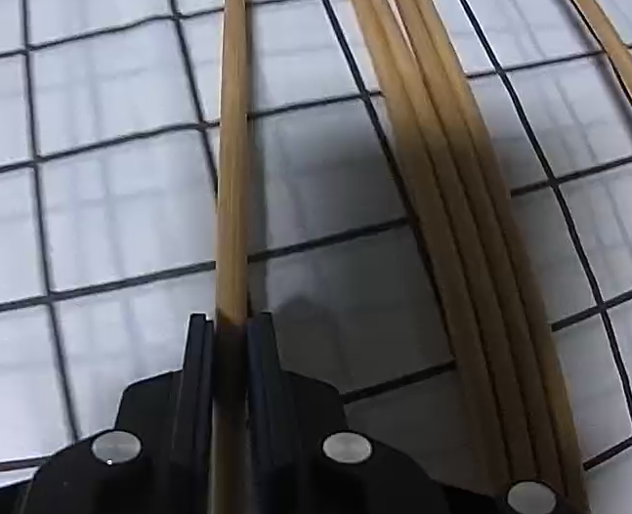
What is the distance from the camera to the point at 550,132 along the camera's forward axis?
0.558 ft

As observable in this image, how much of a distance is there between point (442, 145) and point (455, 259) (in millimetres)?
32

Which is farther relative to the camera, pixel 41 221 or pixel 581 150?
pixel 581 150

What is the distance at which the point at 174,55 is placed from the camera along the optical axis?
6.30 inches

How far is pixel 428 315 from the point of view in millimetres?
147

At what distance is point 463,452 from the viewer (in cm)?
13.8

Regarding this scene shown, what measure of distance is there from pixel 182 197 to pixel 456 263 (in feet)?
0.234

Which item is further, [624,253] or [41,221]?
[624,253]

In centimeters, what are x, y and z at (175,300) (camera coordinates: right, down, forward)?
(-3.3, 1.1, 14.0)

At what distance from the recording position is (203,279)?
0.142 meters

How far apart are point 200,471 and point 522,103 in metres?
0.143

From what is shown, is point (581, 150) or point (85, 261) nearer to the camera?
point (85, 261)

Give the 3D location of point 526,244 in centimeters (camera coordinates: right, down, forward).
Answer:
(5.8, -0.2, 15.7)

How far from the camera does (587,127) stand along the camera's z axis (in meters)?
0.173

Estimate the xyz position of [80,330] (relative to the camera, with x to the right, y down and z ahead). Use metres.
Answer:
(-0.055, 0.019, 0.134)

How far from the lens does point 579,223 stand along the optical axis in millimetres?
162

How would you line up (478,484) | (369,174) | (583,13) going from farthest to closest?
1. (583,13)
2. (369,174)
3. (478,484)

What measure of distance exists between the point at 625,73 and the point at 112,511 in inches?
7.45

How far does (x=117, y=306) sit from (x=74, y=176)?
0.121 ft

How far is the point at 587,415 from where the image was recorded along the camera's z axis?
5.70 inches

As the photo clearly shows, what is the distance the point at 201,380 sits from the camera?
3.89 inches

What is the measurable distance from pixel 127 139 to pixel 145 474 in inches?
3.91

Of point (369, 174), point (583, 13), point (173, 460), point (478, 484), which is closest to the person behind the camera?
point (173, 460)
